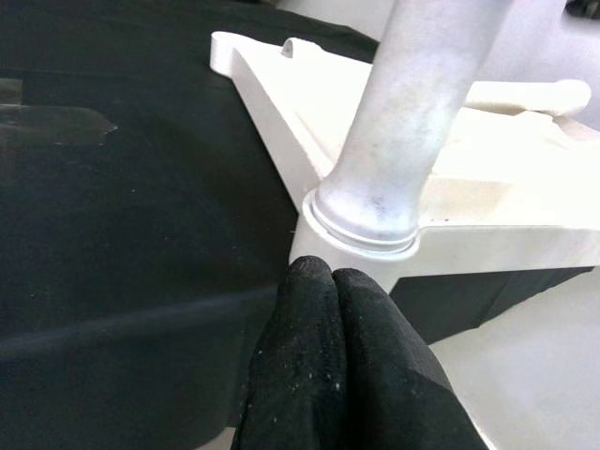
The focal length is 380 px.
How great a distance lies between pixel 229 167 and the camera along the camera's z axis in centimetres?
28.2

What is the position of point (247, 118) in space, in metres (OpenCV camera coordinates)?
(-0.050, -0.099, 0.354)

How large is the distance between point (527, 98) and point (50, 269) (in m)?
0.560

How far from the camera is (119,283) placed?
0.180 m

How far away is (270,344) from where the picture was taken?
6.6 cm

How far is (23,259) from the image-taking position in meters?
0.176

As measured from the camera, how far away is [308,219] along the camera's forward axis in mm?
177

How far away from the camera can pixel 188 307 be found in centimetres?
18.0

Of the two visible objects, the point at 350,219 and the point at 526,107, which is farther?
the point at 526,107

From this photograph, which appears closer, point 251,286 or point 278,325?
point 278,325

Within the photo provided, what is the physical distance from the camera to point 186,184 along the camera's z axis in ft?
0.836

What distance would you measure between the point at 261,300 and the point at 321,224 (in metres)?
0.053

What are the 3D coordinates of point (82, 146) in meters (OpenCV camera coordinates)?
(-0.147, -0.053, 0.256)

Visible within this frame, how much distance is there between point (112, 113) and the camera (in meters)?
0.301

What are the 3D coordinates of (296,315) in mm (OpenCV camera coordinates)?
(-1, 16, 69)

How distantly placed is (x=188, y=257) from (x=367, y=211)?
0.327 feet

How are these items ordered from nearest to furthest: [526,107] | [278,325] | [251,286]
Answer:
[278,325] < [251,286] < [526,107]

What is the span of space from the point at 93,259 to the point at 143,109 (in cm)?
17.9

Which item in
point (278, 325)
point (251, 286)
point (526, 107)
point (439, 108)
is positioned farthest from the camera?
point (526, 107)

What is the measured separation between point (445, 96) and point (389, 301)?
0.301ft

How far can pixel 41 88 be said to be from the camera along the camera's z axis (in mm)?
301

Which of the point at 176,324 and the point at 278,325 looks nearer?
the point at 278,325

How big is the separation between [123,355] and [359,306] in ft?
0.449
